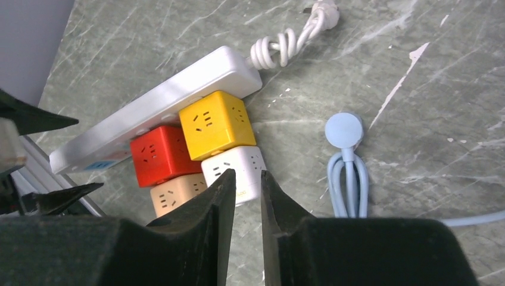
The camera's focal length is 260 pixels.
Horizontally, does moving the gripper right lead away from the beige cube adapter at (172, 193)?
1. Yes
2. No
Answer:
1
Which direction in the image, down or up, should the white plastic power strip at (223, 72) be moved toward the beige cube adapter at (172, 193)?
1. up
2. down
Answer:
2
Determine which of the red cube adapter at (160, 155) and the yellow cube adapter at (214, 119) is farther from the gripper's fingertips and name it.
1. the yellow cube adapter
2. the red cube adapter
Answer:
2
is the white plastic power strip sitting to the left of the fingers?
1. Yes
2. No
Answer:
1
